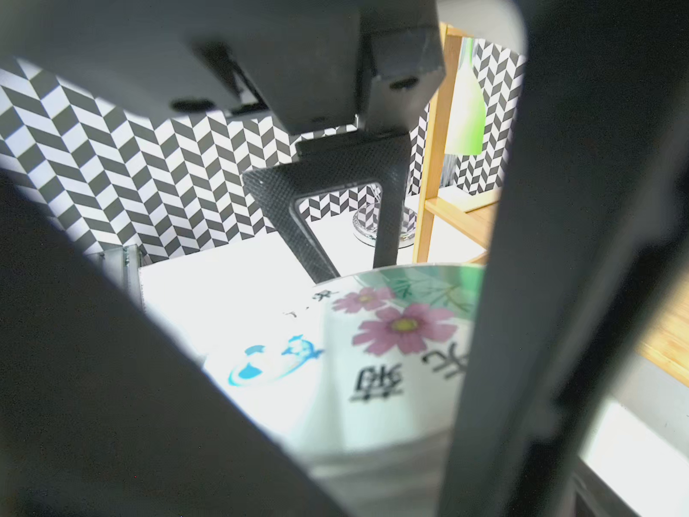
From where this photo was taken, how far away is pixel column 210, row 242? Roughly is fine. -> Pixel column 210, row 242 sits about 0.57 m away.
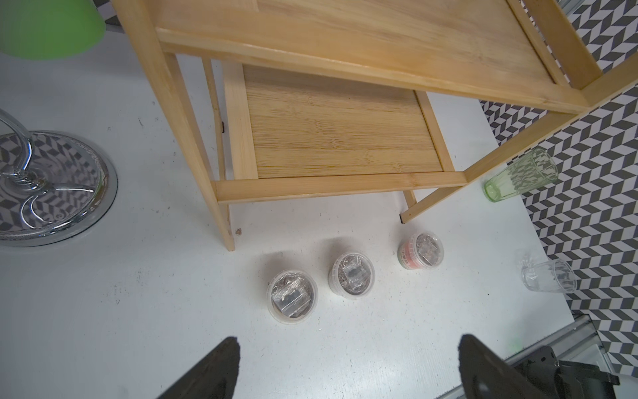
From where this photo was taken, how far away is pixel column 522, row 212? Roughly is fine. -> Pixel column 522, row 212 sits about 0.65 m away.
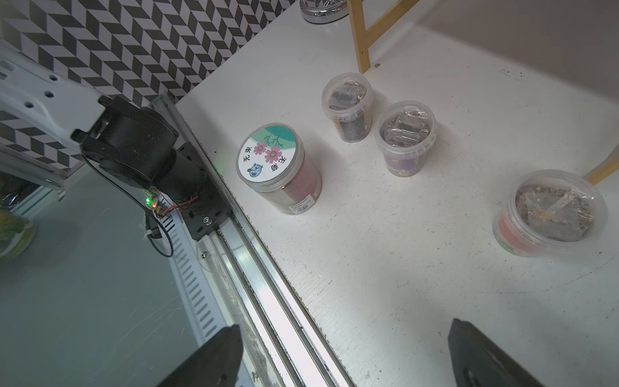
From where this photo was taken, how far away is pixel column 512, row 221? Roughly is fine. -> Pixel column 512, row 221 sits about 0.18 m away.
